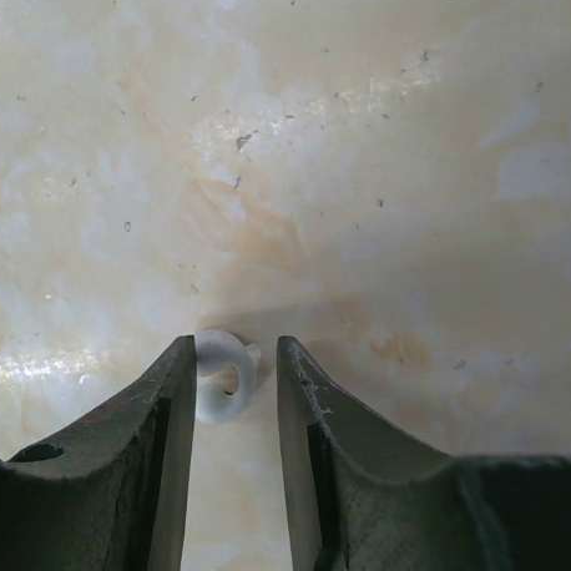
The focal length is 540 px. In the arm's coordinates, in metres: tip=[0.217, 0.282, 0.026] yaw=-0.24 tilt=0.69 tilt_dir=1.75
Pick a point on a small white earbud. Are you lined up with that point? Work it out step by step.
Small white earbud: pixel (223, 390)
Spot straight below the gripper: (252, 333)
Offset right in the image ≈ -0.007 m
Offset up in the image ≈ -0.017 m
Image right, in the arm's axes = (cos(yaw), sin(yaw)) = (cos(-0.24), sin(-0.24)) = (0.971, -0.238)
Image up, in the arm's axes = (-sin(yaw), cos(yaw)) = (0.238, 0.971)
Move = offset right × image right + offset up × image up = -0.007 × (0.971, -0.238) + (-0.017) × (0.238, 0.971) = (-0.011, -0.015) m
Target = tip + move = (0.217, 0.282) + (-0.011, -0.015) = (0.206, 0.267) m
Distance to move = √((-0.011)² + (-0.015)²) = 0.019 m
Lined up (within 0.02 m)? 0.019 < 0.02, so yes
